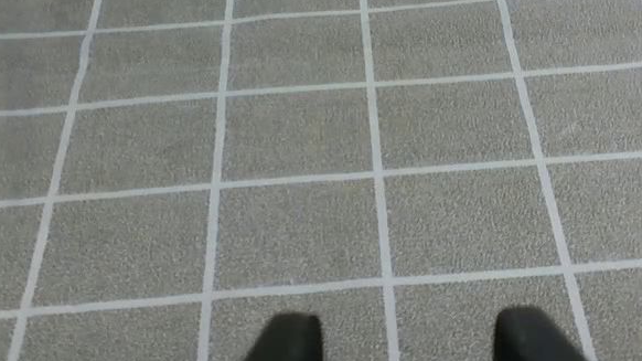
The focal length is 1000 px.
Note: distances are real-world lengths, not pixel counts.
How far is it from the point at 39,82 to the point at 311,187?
106mm

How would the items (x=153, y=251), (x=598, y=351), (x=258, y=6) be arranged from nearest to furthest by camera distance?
1. (x=598, y=351)
2. (x=153, y=251)
3. (x=258, y=6)

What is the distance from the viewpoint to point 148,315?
267 millimetres

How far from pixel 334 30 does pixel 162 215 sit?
9.6 centimetres

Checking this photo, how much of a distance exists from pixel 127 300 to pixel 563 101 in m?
0.145

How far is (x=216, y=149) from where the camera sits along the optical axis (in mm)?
308

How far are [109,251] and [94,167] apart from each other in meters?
0.035

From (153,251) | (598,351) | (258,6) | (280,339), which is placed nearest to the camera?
(280,339)

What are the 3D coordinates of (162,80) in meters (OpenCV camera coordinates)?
(-0.052, -0.033, 0.333)

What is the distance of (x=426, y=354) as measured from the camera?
251mm

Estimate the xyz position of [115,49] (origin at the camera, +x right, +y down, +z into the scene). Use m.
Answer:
(-0.071, -0.045, 0.346)

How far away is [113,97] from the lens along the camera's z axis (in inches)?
12.94

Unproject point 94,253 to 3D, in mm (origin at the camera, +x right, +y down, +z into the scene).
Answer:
(-63, 20, 284)

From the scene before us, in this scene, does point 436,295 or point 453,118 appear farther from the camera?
point 453,118

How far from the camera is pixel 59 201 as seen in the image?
29.8cm

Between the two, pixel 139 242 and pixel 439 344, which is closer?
pixel 439 344

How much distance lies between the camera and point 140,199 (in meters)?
0.297

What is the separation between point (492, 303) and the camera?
0.260m

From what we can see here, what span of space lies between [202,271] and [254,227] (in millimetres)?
20

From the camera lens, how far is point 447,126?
0.307 m

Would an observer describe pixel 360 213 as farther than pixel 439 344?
Yes

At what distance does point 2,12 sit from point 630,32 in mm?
221

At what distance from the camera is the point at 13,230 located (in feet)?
0.958
